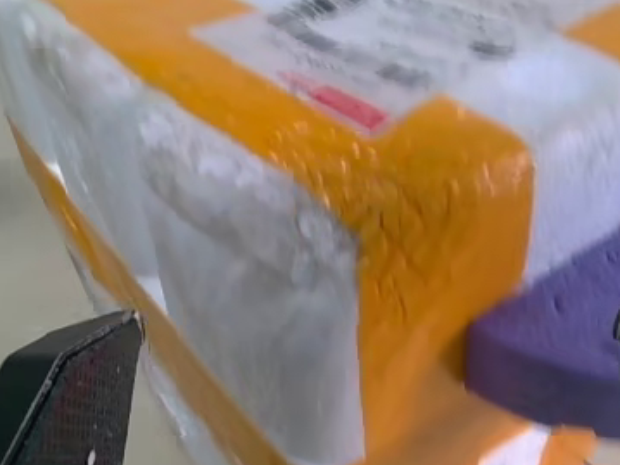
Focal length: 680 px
If I'm looking through this camera, how far away is the spot at column 50, row 446?
[a] 3.1 centimetres
[b] 1.4 centimetres
[c] 0.7 centimetres
[d] 6.6 centimetres
[d] 6.6 centimetres
Is the spot at column 2, row 394 nearer the camera than the spot at column 582, row 298, or is it the reverse?
[a] the spot at column 2, row 394
[b] the spot at column 582, row 298
[a] the spot at column 2, row 394
How much farther from the camera is the spot at column 610, row 261 than the spot at column 50, row 441?
[a] 11.9 centimetres
[b] 8.2 centimetres
[b] 8.2 centimetres
Tell me if the spot at column 31, row 464 is nearer to the camera than 3 centimetres.
[a] No
[b] Yes
[a] No
Estimate depth: the spot at column 118, row 445.
[a] 8.7 centimetres
[b] 13.1 centimetres
[c] 3.8 centimetres
[d] 5.8 centimetres
[a] 8.7 centimetres
Quick check: how far is the spot at column 2, row 394 from the spot at column 31, row 464 in cm?
1.0 centimetres
I'm wondering how far the spot at column 50, row 441 is from the spot at column 610, row 261.
[a] 3.5 centimetres
[b] 23.0 centimetres
[c] 12.3 centimetres
[d] 6.6 centimetres
[c] 12.3 centimetres
